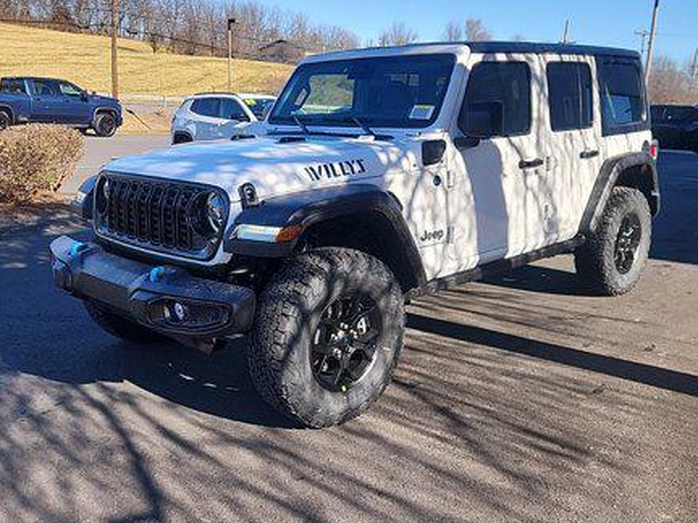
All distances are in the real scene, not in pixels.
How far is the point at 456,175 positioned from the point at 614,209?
7.36 ft

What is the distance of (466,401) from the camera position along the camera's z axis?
4.04m

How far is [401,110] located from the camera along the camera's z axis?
4425 millimetres

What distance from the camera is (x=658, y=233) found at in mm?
9508

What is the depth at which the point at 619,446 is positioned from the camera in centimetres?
354

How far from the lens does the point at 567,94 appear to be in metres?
5.24

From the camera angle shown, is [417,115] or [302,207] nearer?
[302,207]

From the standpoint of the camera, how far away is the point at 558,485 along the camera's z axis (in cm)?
319

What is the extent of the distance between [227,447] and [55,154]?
7.43 m

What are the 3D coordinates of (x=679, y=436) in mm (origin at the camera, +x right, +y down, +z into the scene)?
(1691, 895, 3655)

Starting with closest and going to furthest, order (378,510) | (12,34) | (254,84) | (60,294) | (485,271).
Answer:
(378,510)
(485,271)
(60,294)
(254,84)
(12,34)

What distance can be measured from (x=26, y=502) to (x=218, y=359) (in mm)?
1762

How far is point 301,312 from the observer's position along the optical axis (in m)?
3.36

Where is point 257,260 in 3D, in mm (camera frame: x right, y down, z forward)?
(-453, -5, 3562)

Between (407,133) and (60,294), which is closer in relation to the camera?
(407,133)

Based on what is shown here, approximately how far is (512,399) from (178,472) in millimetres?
1880

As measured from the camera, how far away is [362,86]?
470 centimetres

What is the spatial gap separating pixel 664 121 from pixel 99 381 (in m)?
27.1

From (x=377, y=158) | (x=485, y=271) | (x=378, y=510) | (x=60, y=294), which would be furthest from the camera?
(x=60, y=294)

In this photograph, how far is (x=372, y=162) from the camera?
377cm

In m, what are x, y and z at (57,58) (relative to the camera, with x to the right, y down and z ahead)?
(-23.25, -16.19, 56.97)

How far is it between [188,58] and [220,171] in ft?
226

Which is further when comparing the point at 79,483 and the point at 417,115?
the point at 417,115
